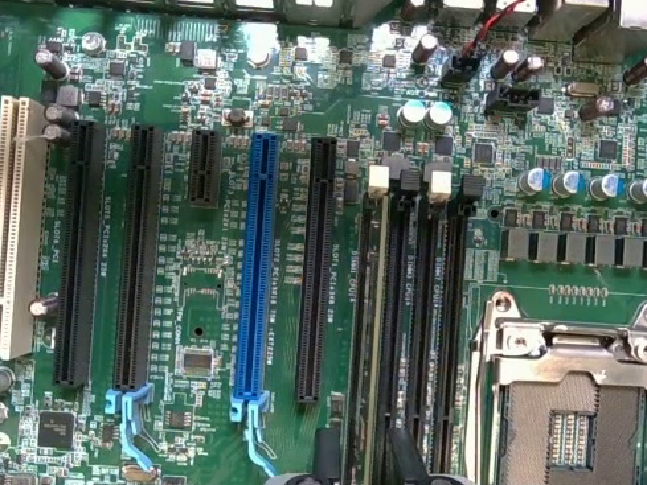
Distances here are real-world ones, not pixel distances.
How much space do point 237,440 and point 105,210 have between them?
3.71 inches

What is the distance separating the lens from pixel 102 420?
0.183 metres

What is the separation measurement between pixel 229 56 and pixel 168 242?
70 millimetres

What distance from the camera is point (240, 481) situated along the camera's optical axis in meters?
0.183

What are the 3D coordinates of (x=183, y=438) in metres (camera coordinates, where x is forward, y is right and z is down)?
(0.183, -0.050, 0.069)

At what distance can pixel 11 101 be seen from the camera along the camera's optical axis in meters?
0.169

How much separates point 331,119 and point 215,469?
5.19 inches

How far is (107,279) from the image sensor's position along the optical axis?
18.4cm

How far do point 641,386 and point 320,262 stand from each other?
0.405ft

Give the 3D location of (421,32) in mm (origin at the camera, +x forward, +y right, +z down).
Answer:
(190, 36, -77)

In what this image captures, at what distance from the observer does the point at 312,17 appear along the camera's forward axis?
18.6 centimetres

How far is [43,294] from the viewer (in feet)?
0.599

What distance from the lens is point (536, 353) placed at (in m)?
0.184

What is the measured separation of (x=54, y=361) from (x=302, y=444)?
90mm

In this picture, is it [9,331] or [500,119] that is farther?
[500,119]

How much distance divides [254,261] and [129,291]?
0.045 meters

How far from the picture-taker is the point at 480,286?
0.617ft

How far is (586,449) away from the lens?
0.185m

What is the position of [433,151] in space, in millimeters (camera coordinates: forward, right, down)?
(189, 40, -33)
